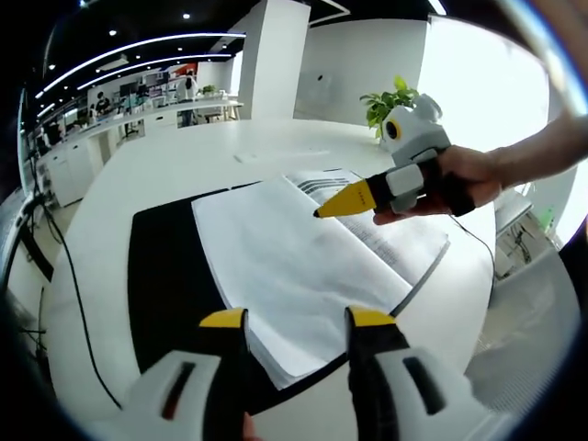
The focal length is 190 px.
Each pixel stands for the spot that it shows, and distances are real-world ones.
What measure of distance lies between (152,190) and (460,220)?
72.9 cm

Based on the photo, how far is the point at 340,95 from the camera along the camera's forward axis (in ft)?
8.39

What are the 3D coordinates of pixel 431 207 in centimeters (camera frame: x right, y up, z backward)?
(15.4, 1.6, -18.2)

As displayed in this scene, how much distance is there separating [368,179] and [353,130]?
3.669ft

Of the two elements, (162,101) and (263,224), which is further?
(162,101)

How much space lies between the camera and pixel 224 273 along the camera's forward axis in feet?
0.64

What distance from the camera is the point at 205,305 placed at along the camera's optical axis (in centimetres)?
16.1

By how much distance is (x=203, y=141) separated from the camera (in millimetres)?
566

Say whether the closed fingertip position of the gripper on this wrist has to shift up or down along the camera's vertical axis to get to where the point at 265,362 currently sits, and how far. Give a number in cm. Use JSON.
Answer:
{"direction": "down", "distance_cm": 5.9}

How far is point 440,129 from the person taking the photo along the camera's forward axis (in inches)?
5.89

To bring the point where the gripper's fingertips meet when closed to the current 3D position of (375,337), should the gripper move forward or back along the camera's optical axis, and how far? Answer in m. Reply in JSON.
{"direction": "back", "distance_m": 0.044}

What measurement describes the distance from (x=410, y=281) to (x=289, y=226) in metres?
0.18

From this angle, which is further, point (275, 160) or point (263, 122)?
point (263, 122)

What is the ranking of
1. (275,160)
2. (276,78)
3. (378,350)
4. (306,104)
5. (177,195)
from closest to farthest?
(378,350) < (177,195) < (275,160) < (276,78) < (306,104)

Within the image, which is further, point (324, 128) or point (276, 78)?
point (276, 78)

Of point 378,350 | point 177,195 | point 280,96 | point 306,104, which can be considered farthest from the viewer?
point 306,104

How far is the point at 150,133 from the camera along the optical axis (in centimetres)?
150.1

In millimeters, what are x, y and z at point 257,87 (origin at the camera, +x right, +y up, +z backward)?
(-540, 1855, -2200)

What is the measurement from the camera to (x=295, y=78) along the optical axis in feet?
7.85

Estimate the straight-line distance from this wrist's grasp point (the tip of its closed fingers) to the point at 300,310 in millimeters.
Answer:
63

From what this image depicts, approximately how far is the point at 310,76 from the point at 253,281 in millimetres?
3720

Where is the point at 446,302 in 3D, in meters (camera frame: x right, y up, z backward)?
(0.202, -0.111, -0.186)

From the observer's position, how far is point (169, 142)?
55.1cm

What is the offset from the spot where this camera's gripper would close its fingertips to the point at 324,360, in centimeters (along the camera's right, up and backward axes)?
(2.1, -6.2, -1.8)

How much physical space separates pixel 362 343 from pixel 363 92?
3.08 m

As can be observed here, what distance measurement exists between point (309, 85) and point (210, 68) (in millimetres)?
4501

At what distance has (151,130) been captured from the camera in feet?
4.88
